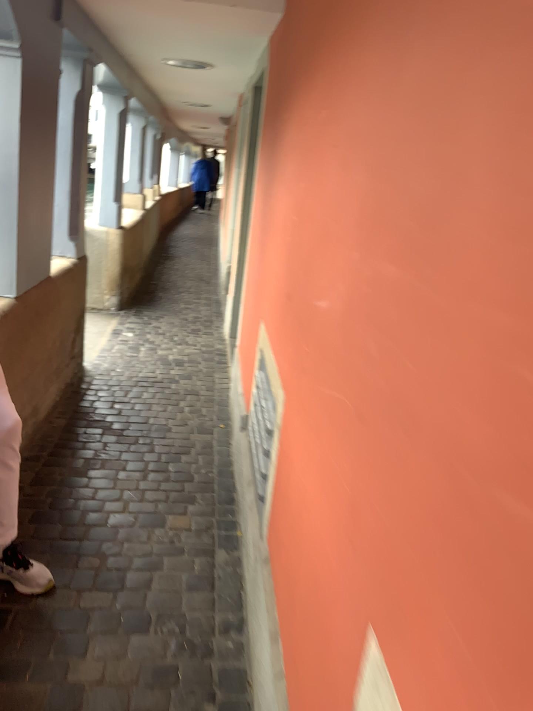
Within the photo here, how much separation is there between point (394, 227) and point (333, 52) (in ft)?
2.41

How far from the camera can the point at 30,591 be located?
5.91 ft

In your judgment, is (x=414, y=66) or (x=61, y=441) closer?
(x=414, y=66)

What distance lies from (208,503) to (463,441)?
205 centimetres

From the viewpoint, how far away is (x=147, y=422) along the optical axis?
3.19 m

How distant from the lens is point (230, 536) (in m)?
2.25

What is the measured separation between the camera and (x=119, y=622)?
1767mm

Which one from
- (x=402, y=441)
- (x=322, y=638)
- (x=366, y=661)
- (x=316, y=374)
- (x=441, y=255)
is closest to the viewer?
(x=441, y=255)

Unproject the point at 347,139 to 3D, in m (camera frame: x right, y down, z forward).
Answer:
(0.15, -0.40, 1.13)

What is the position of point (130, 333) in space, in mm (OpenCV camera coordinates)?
(-1075, -115, 4730)

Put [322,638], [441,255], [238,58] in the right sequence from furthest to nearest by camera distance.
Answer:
[238,58]
[322,638]
[441,255]

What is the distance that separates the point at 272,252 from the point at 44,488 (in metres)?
1.34

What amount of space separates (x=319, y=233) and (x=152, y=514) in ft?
4.83

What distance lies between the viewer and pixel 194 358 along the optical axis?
427 cm

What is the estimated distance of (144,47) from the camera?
375 centimetres

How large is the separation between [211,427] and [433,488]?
2652 mm

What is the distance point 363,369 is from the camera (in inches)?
34.6

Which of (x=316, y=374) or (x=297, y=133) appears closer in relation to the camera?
(x=316, y=374)

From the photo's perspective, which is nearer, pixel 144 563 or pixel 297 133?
pixel 297 133

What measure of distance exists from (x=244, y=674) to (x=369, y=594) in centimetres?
107

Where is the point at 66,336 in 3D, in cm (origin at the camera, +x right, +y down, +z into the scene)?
(-112, -7, 336)

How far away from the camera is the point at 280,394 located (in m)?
1.74

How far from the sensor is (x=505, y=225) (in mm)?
490
